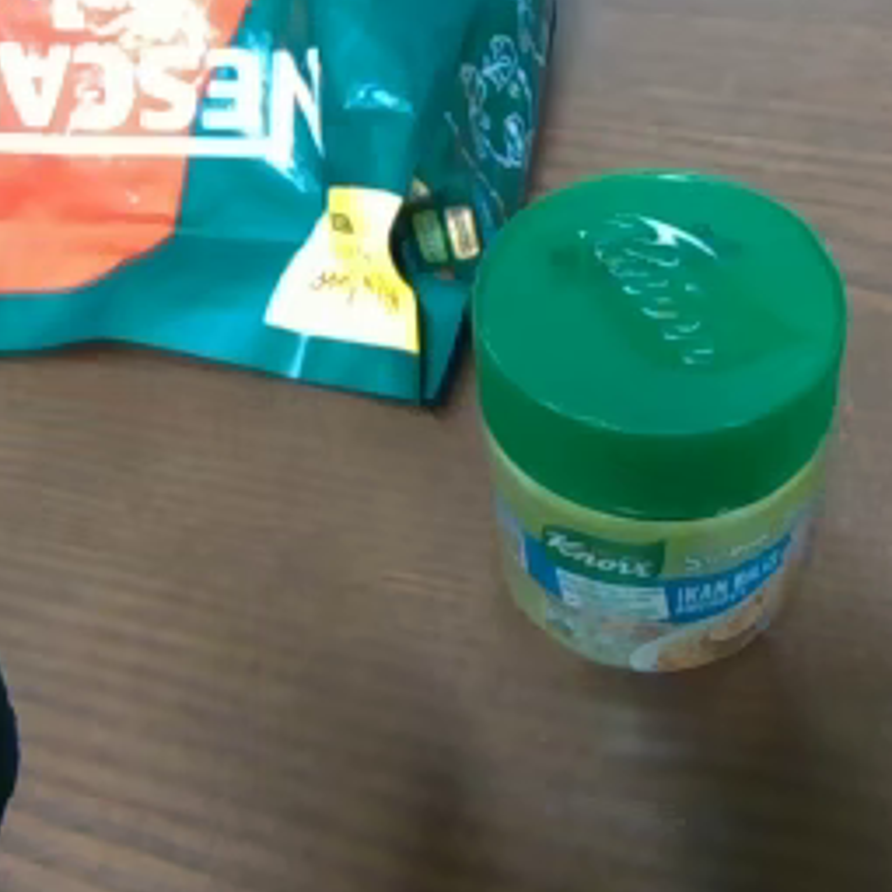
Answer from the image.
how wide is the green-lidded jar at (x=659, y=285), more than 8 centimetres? no
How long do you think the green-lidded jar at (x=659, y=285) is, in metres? 0.099 metres
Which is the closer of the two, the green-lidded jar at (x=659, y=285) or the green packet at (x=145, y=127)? the green-lidded jar
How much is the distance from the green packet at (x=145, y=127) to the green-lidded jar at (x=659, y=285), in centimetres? 15.9 centimetres
